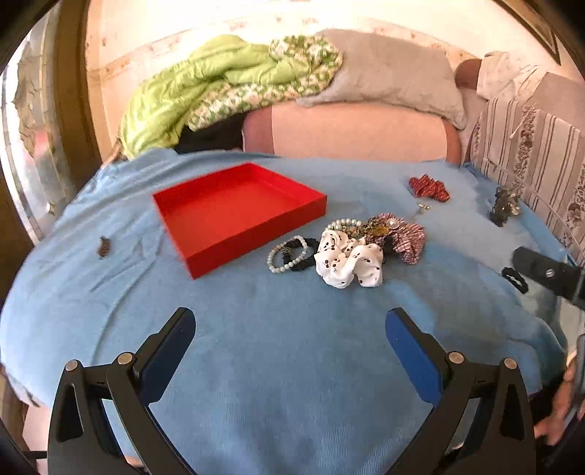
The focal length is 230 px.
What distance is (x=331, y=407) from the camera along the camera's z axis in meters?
0.142

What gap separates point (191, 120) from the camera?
24.66 inches

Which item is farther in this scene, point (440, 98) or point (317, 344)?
point (440, 98)

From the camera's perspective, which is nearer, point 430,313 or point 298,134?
point 430,313

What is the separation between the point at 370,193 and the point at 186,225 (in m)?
0.358

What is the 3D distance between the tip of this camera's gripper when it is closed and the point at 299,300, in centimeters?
10.7

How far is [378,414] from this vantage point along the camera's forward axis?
0.133 m

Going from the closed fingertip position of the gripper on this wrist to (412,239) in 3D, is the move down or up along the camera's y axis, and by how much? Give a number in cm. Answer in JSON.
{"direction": "up", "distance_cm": 4.2}

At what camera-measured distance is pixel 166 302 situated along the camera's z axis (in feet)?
0.735

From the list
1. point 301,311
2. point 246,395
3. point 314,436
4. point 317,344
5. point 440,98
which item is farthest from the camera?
point 440,98

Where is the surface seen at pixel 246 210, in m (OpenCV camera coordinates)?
(-0.075, -0.058, 0.381)

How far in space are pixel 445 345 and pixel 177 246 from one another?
0.320 metres

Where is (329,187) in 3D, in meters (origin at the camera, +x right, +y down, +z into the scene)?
(0.081, -0.120, 0.460)

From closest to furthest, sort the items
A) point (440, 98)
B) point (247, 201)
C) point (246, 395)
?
point (246, 395), point (247, 201), point (440, 98)

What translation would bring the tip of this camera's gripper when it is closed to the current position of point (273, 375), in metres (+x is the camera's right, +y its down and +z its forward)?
(-0.014, 0.077, 0.036)

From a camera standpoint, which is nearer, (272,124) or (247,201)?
(247,201)

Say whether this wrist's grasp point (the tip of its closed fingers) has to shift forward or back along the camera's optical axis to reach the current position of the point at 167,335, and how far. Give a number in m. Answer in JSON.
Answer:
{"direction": "back", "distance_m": 0.053}

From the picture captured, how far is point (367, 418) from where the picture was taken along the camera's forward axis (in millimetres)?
131

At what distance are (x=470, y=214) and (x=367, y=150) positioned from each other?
394 mm

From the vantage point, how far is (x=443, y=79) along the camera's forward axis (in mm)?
540

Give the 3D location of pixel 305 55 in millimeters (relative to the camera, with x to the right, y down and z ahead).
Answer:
(45, -591, 519)

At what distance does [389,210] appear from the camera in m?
0.387

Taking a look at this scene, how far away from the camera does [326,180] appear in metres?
0.489

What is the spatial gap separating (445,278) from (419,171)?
17.80 inches

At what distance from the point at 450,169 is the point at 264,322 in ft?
2.508

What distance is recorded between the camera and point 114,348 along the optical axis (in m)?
0.166

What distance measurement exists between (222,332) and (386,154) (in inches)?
27.93
